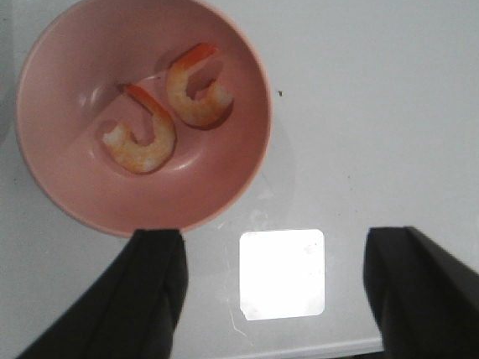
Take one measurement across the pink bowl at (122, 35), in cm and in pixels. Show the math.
Actual size ≈ 13.4 cm
Edge pixels: (17, 121), (269, 98)
Size in pixels = √((269 − 17)² + (121 − 98)²) = 253 px
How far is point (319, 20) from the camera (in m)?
0.301
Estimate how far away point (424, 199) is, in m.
0.312
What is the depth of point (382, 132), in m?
0.308
